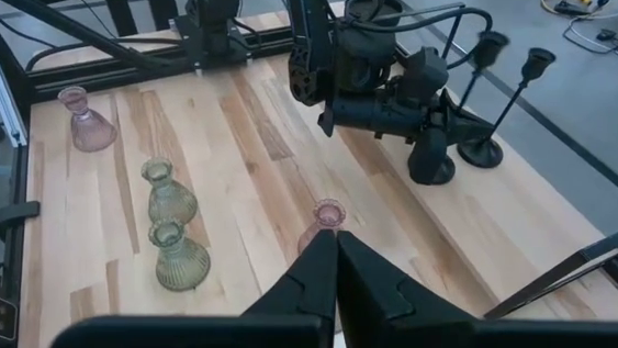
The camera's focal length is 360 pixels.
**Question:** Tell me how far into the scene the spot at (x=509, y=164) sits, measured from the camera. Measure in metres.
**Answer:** Around 0.555 metres.

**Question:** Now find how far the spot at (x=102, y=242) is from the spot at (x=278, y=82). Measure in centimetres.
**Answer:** It's about 43.8 centimetres.

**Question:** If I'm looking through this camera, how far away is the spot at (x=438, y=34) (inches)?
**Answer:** Estimated at 103.3 inches.

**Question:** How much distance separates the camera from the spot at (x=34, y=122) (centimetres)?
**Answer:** 61.7 centimetres from the camera.

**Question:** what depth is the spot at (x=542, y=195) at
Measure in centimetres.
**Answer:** That's 51.8 centimetres.

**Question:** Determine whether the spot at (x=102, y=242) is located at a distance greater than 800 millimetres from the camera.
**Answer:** no

